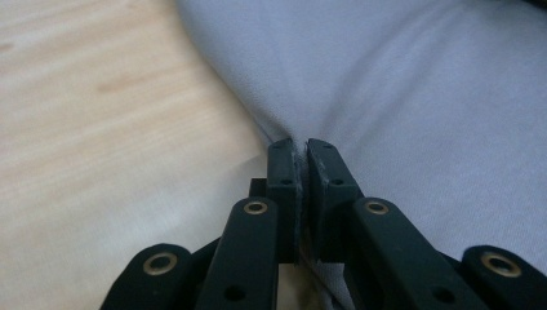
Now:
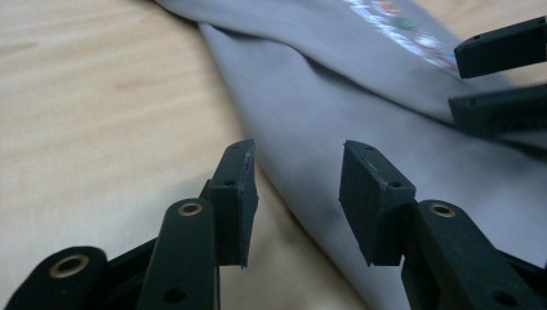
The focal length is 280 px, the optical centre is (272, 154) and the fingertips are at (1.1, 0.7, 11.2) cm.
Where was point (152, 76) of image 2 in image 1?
[139, 73]
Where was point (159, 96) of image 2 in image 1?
[147, 97]
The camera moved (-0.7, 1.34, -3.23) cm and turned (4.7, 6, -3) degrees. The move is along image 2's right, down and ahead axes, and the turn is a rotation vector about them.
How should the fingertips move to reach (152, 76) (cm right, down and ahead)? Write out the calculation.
Same point in image 1: (139, 73)
Lens distortion: small
Corrected for the turn = (139, 73) rotated by (-4.7, -6, 3) degrees = (109, 86)
Shift in x = 109 - 152 = -43 px
Pixels from centre = 109 - 272 = -163 px
Depth = (focal length * move right - pixels from centre * move ahead) / shift = (280 * (-0.7) - (-163) * (-3.23)) / (-43) = (-196 - 526.49) / (-43) = -722.49 / (-43) = 16.8 cm
Right of the camera = (x - centre x) * depth / focal length = (152 - 272) * 16.8 / 280 = -7.2 cm
Down from the camera = (y - centre y) * depth / focal length = (76 - 154) * 16.8 / 280 = -4.7 cm
From the fingertips = (right, down, depth) - fingertips = (-7.2, -4.7, 16.8) - (1.1, 0.7, 11.2) = (-8.3, -5.4, 5.6) cm
Between the fingers? no
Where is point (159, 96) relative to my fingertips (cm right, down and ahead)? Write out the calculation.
Same point in image 1: (147, 97)
Lens distortion: small
Corrected for the turn = (147, 97) rotated by (-4.7, -6, 3) degrees = (115, 111)
Shift in x = 115 - 159 = -44 px
Pixels from centre = 115 - 272 = -157 px
Depth = (focal length * move right - pixels from centre * move ahead) / shift = (280 * (-0.7) - (-157) * (-3.23)) / (-44) = (-196 - 507.11) / (-44) = -703.11 / (-44) = 16.0 cm
Right of the camera = (x - centre x) * depth / focal length = (159 - 272) * 16.0 / 280 = -6.5 cm
Down from the camera = (y - centre y) * depth / focal length = (96 - 154) * 16.0 / 280 = -3.3 cm
From the fingertips = (right, down, depth) - fingertips = (-6.5, -3.3, 16.0) - (1.1, 0.7, 11.2) = (-7.6, -4.0, 4.8) cm
Between the fingers? no
